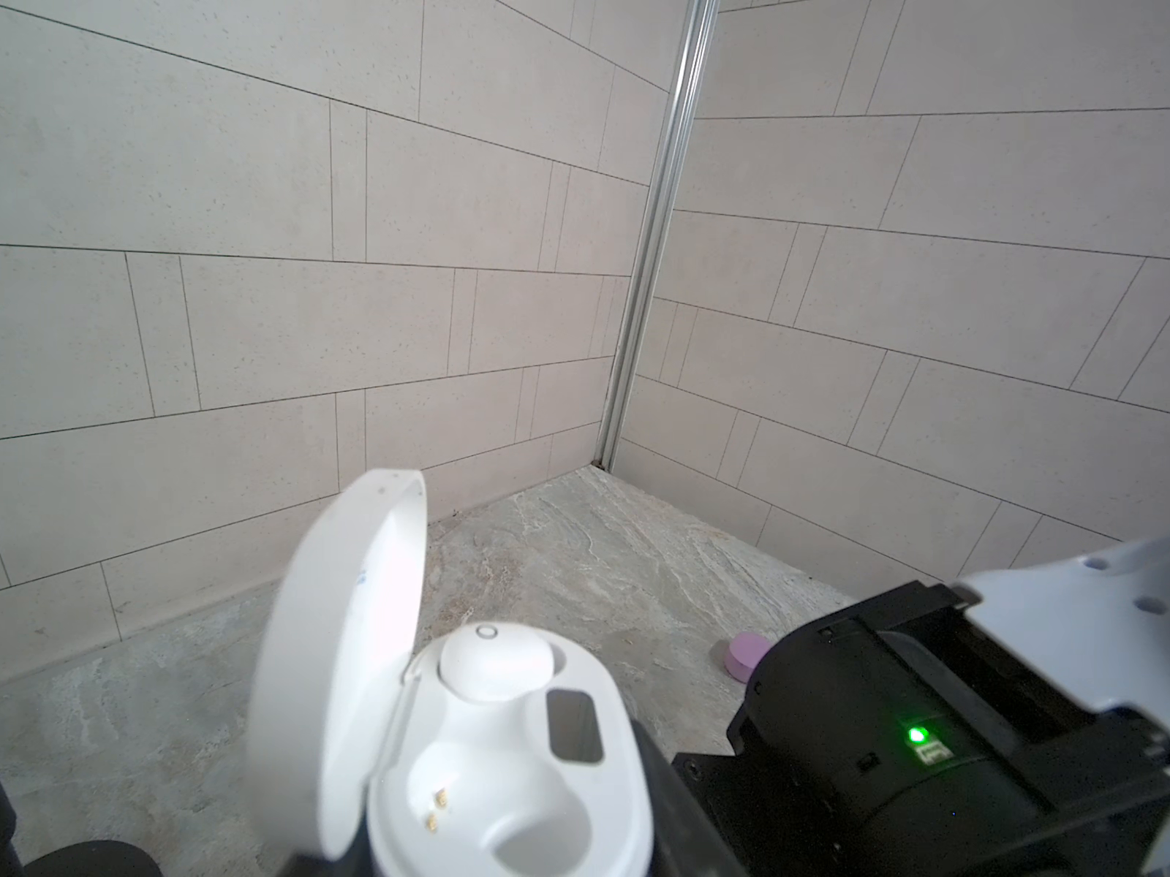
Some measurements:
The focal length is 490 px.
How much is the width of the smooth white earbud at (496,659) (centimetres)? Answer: Roughly 1.4 cm
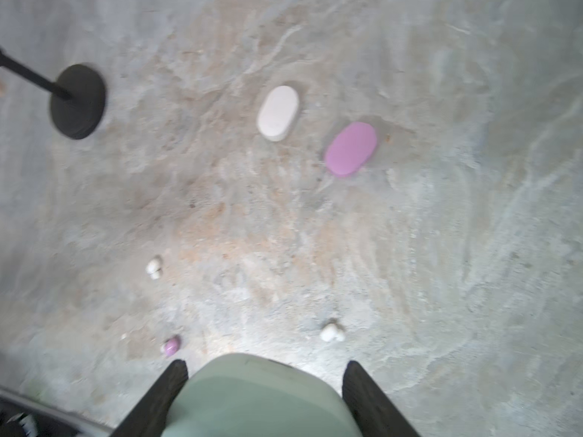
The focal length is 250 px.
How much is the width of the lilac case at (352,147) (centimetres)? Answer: Roughly 4.2 cm
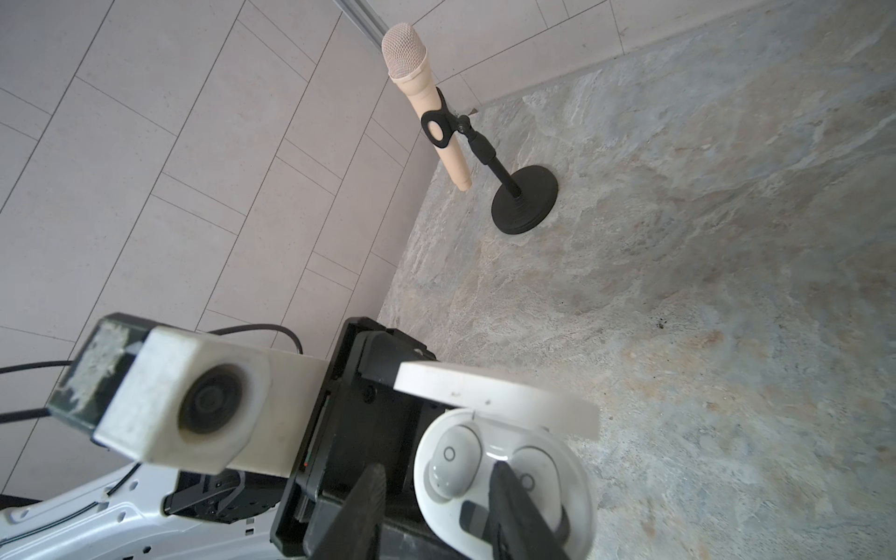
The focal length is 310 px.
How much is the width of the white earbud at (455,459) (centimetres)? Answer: Roughly 1.4 cm
